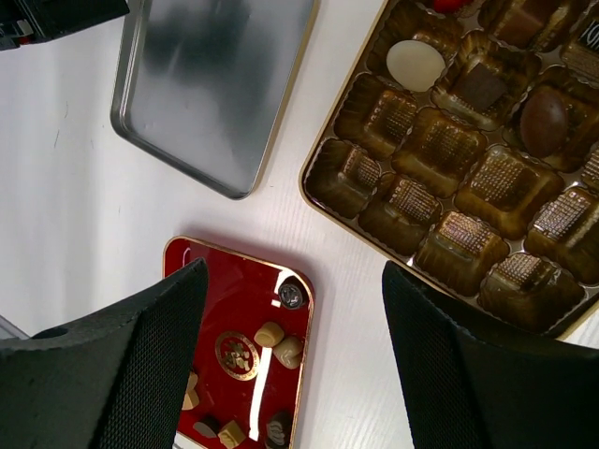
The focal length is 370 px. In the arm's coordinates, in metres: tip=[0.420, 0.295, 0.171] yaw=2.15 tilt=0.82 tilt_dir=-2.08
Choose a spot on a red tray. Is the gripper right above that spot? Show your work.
Red tray: pixel (246, 395)
Spot straight below the gripper: (363, 230)
Gap right in the picture ≈ -0.135 m
Gap up in the picture ≈ -0.197 m
Picture right, in the arm's axes = (cos(yaw), sin(yaw)) = (cos(2.15), sin(2.15)) = (-0.547, 0.837)
Picture up, in the arm's axes = (-sin(yaw), cos(yaw)) = (-0.837, -0.547)
Move = gap right × picture right + gap up × picture up = -0.135 × (-0.547, 0.837) + (-0.197) × (-0.837, -0.547) = (0.239, -0.005) m
Goal = tip + move = (0.420, 0.295) + (0.239, -0.005) = (0.659, 0.290) m
Length of the move = √(0.239² + (-0.005)²) = 0.239 m
Lined up (within 0.02 m)? 0.239 ≥ 0.02, so no
